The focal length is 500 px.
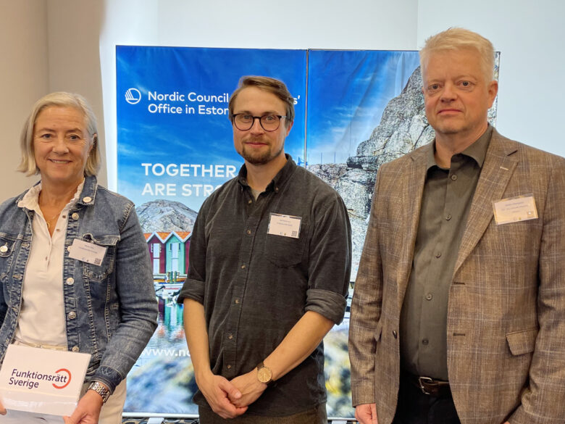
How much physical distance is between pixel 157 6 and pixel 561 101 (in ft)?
10.4

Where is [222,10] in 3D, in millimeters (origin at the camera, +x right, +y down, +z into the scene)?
(-476, -1581, 3948)

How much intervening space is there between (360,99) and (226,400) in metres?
2.03

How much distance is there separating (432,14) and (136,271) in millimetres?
3495

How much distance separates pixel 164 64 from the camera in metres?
2.99

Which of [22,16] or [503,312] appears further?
[22,16]

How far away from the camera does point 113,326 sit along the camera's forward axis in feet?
5.18

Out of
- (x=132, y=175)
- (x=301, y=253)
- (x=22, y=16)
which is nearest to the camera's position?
(x=301, y=253)

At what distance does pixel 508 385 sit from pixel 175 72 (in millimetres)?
2425

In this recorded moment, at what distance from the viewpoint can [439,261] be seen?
146cm

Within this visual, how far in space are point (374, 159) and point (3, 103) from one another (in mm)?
2649

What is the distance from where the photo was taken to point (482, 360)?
1.37 meters

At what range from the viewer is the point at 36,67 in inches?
146

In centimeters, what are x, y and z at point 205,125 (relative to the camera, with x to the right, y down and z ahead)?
(-47, -52, 304)

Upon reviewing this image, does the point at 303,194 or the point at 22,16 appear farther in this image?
the point at 22,16

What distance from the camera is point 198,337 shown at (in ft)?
5.88

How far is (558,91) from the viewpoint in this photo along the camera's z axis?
3.88 m

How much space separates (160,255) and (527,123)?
119 inches

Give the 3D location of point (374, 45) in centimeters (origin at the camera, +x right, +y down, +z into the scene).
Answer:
(73, -132, 402)

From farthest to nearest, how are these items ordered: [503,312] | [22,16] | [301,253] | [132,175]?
1. [22,16]
2. [132,175]
3. [301,253]
4. [503,312]

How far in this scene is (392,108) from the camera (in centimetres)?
306

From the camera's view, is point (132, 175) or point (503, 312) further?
point (132, 175)

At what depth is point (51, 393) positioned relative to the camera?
1.37m
